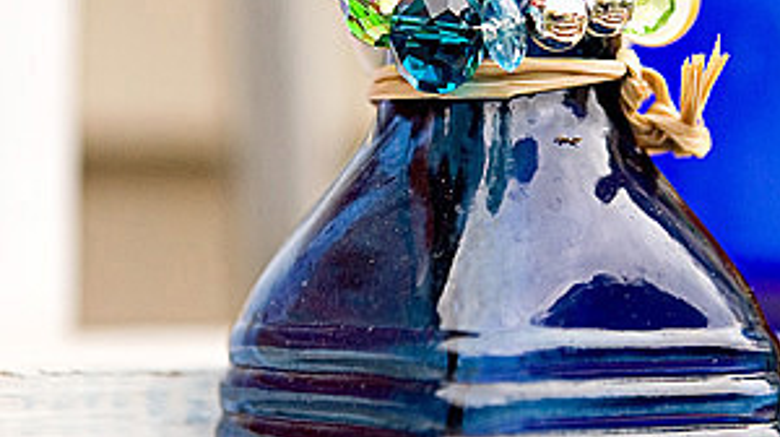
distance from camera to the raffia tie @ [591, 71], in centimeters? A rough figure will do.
approximately 47 centimeters

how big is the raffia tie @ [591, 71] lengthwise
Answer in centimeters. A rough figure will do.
approximately 5 centimeters

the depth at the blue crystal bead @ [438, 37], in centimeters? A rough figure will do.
approximately 46 centimeters

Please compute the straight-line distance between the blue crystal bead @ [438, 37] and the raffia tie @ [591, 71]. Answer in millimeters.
approximately 24 millimeters

